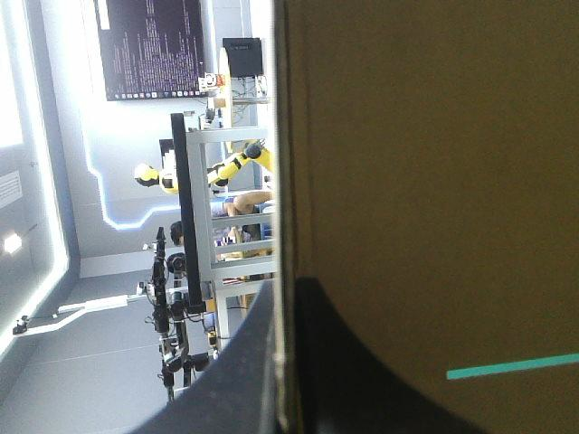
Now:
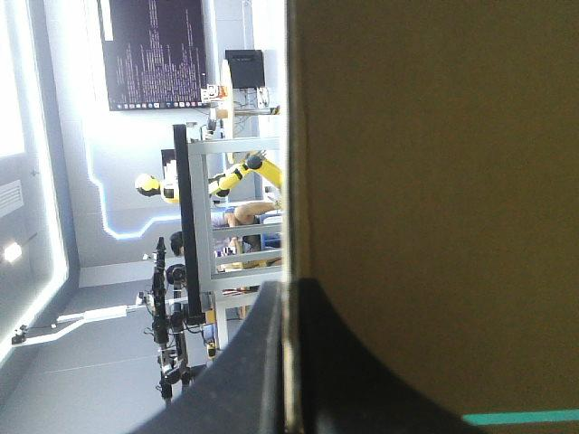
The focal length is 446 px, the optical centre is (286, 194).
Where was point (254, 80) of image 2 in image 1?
[252, 69]
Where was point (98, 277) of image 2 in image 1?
[98, 267]
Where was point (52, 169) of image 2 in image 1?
[51, 160]
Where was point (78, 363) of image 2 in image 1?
[80, 352]
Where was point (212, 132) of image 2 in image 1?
[210, 121]
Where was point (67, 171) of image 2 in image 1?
[65, 162]
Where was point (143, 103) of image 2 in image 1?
[140, 93]
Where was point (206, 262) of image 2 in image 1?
[206, 252]
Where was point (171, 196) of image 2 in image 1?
[170, 186]
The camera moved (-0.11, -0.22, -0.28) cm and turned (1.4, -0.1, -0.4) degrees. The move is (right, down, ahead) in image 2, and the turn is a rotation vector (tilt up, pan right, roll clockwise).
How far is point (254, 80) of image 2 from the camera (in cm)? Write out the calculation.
Match in image 1: (252, 69)
Lens distortion: small
Without the rotation = (252, 69) rotated by (-1.4, 0.1, 0.4) degrees = (254, 80)
Disparity in x = 254 - 254 = 0 px, too small to triangulate
Estimated depth ≈ 384.9 cm
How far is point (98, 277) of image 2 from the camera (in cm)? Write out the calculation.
Match in image 1: (98, 267)
Lens distortion: small
Without the rotation = (98, 267) rotated by (-1.4, 0.1, 0.4) degrees = (98, 277)
Disparity in x = 98 - 98 = 0 px, too small to triangulate
Estimated depth ≈ 498.1 cm
